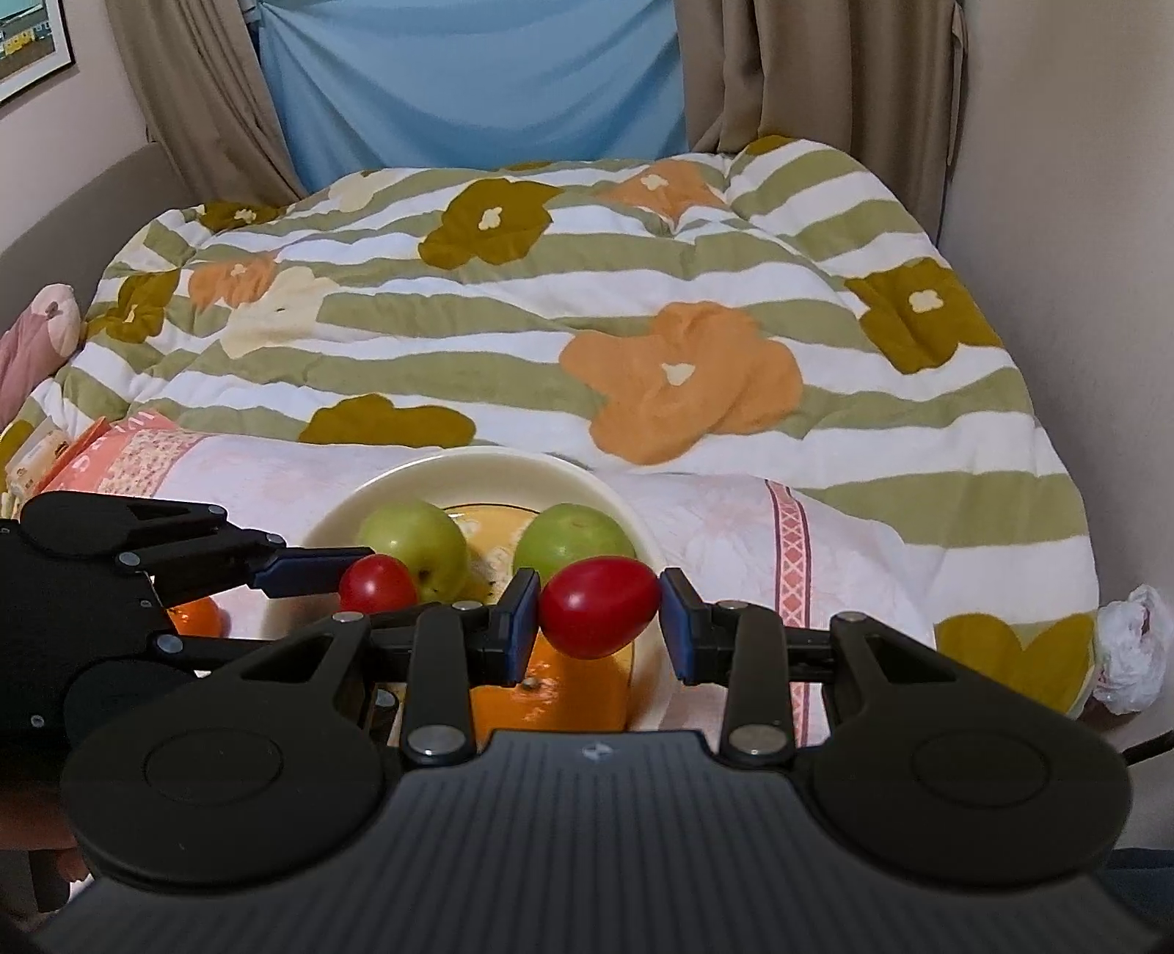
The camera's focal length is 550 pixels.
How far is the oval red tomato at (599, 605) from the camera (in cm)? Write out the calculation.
Physical span ≈ 2.5 cm
Opposite edges: (599, 557), (599, 657)
Span in pixels = 657 - 557 = 100 px
Distance = focal length * physical span / span in pixels = 550 * 2.5 / 100 = 13.8 cm
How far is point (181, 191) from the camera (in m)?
1.169
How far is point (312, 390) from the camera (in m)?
0.705
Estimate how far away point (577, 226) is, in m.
0.749
